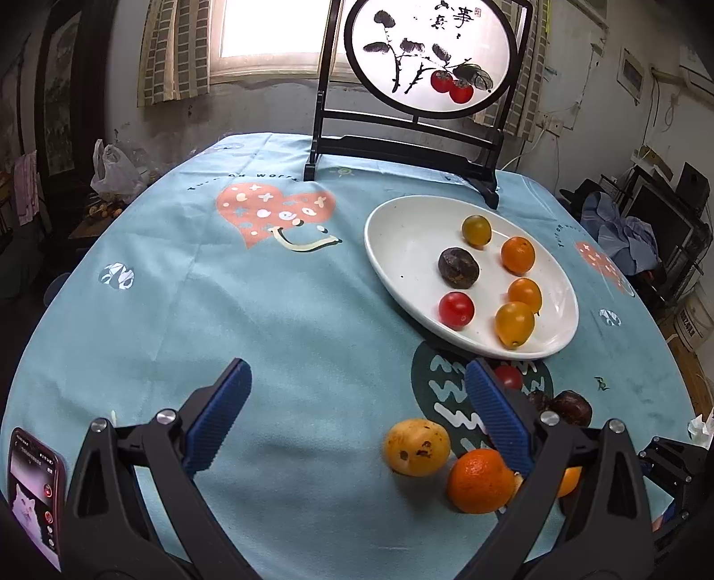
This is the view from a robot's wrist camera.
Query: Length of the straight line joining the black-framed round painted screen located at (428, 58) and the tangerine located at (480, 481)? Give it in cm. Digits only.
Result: 54.8
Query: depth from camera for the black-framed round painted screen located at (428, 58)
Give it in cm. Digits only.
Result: 34.1
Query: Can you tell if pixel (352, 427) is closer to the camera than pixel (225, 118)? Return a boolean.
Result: True
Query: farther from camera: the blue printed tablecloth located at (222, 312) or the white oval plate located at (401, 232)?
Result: white oval plate
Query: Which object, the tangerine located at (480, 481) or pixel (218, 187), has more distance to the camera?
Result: pixel (218, 187)
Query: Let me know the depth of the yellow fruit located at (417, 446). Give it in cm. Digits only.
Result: 12.7
